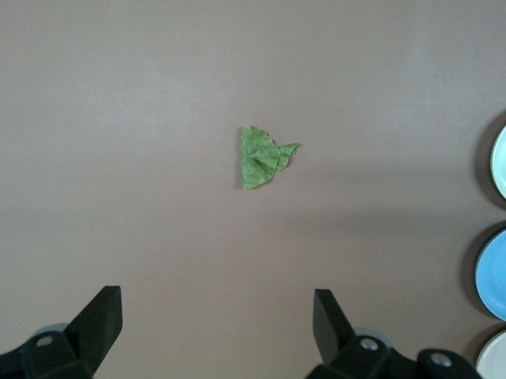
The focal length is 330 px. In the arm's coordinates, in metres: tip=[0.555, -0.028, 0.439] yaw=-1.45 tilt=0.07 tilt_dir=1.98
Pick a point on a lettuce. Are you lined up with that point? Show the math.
Lettuce: pixel (262, 156)
Spot straight below the gripper: (248, 189)
Error right in the picture ≈ 0.027 m
Error up in the picture ≈ 0.061 m
Picture right, in the arm's axes = (cos(yaw), sin(yaw)) = (cos(-1.45), sin(-1.45)) = (0.121, -0.993)
Picture up, in the arm's axes = (-sin(yaw), cos(yaw)) = (0.993, 0.121)
Move = error right × picture right + error up × picture up = 0.027 × (0.121, -0.993) + 0.061 × (0.993, 0.121) = (0.064, -0.019) m
Goal = tip + move = (0.555, -0.028) + (0.064, -0.019) = (0.619, -0.047) m
Length of the move = √(0.064² + (-0.019)²) = 0.067 m
Lined up (within 0.02 m)? 0.067 ≥ 0.02, so no
